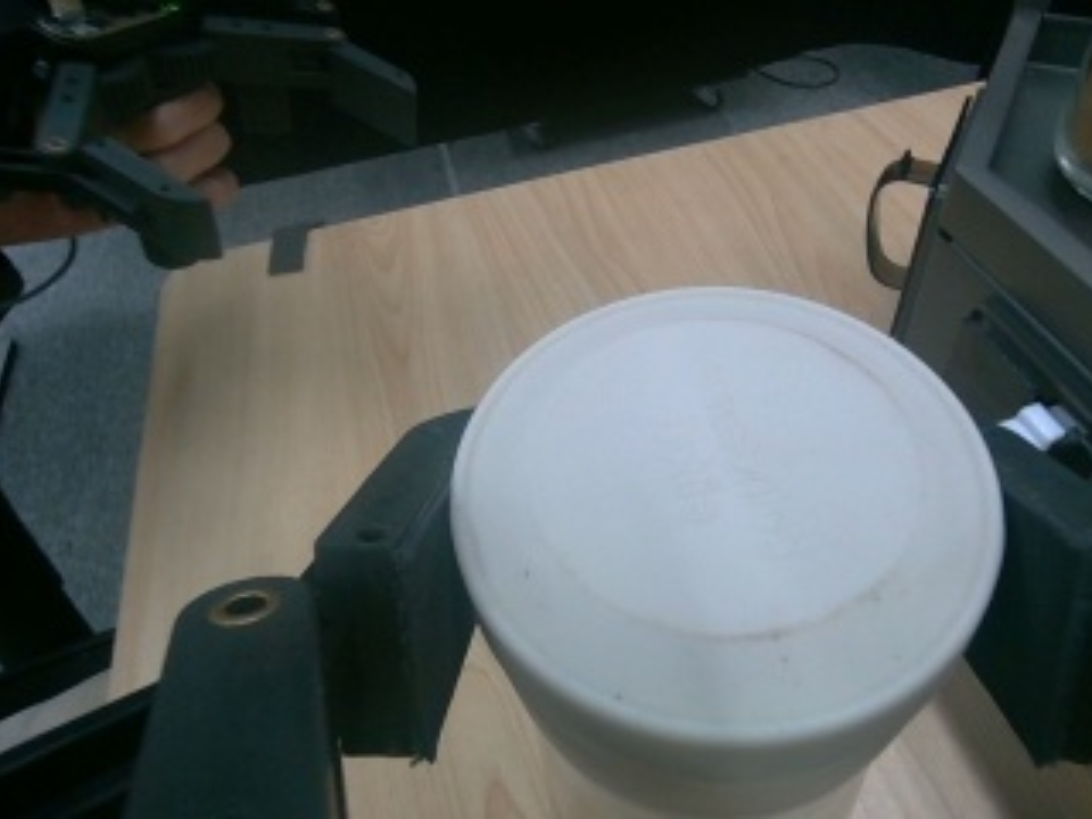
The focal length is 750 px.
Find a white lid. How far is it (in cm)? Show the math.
Location: (728, 513)
Edges: (456, 495), (1000, 531)
Apparent size = √((1000 - 456)² + (531 - 495)²) = 545 px
Physical size ≈ 5.8 cm
Distance from the camera = focal length · physical size / apparent size = 750 · 5.8 / 545 = 8.0 cm
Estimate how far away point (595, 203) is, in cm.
55.9
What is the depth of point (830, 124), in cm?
62.8
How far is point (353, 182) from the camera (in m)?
1.631
